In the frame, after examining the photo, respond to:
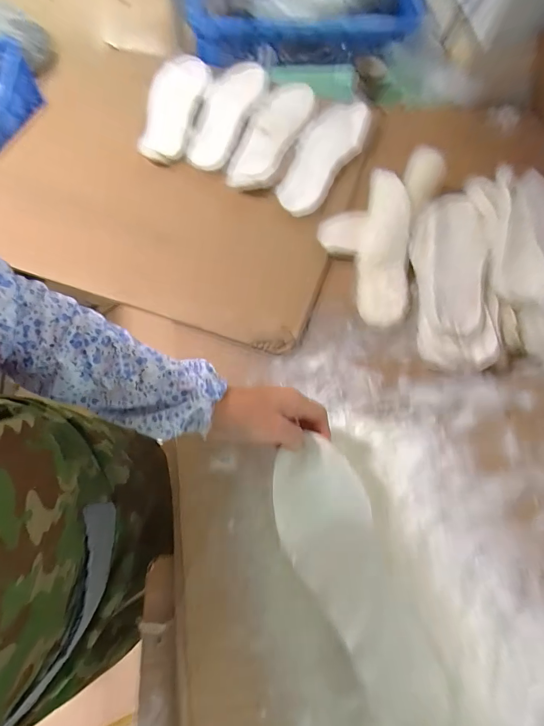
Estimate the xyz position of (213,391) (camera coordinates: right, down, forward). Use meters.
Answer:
(-0.048, 0.024, 0.301)

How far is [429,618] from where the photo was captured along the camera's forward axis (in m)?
0.352

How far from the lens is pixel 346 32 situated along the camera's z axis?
2.424ft

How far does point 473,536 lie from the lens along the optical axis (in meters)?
0.384

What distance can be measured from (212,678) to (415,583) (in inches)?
8.34

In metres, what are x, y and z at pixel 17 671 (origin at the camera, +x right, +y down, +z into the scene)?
(-0.155, 0.187, 0.224)

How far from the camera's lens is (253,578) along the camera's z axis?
1.205 ft

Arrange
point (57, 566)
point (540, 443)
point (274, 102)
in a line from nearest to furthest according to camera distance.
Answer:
point (57, 566)
point (540, 443)
point (274, 102)

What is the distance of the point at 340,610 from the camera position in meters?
0.345

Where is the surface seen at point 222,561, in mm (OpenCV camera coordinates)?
(-50, 203, 377)

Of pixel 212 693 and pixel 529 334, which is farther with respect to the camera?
pixel 529 334

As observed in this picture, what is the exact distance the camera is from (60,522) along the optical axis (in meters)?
0.253

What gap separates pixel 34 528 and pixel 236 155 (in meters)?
0.593

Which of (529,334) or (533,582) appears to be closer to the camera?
(533,582)

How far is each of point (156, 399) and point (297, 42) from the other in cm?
84.1

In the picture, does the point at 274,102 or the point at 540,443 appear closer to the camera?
the point at 540,443

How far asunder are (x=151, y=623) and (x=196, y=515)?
115 mm

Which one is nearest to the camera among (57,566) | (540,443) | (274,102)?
(57,566)

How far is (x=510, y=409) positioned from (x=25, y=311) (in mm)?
481

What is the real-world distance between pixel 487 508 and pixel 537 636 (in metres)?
0.115

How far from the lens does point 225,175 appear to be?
616 millimetres

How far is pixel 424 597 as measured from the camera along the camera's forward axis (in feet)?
1.183

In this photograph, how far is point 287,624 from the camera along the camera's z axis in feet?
1.142
